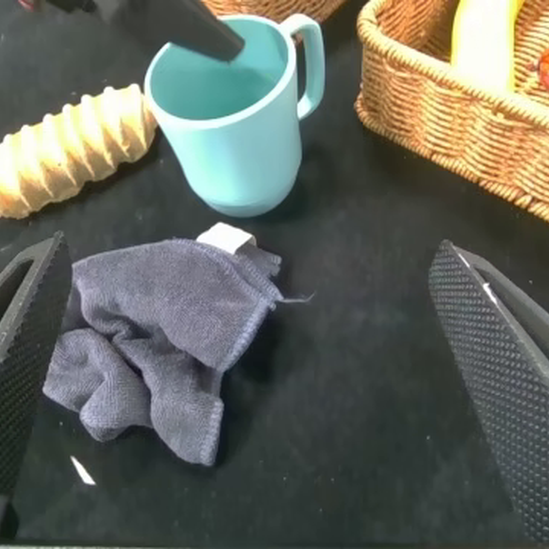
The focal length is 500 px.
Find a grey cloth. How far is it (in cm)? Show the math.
Position in the image: (171, 302)
Edge pixels: (142, 425), (187, 242)
Size in pixels = sqrt((187 - 142)^2 + (425 - 242)^2) = 188 px
Actual size: about 9.7 cm
Depth = focal length * actual size / size in pixels = 500 * 9.7 / 188 = 25.8 cm
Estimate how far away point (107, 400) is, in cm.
24.7
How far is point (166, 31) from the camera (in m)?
0.224
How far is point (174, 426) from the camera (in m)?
0.248
